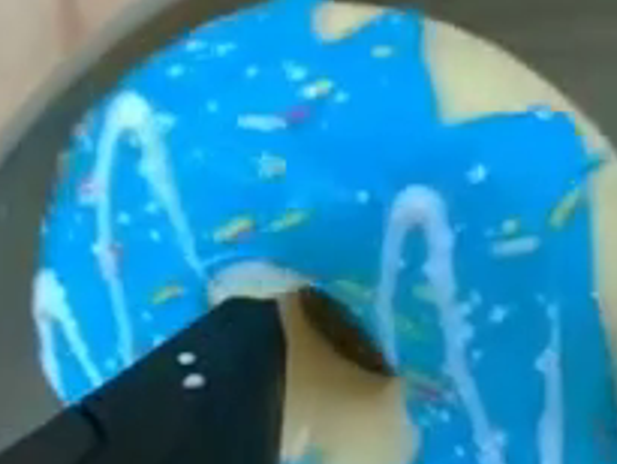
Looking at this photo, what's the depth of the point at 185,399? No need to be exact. Approx. 0.08 m
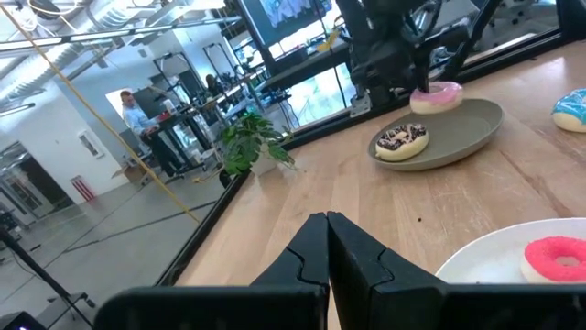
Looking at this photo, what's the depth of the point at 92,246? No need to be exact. Approx. 3.36 m
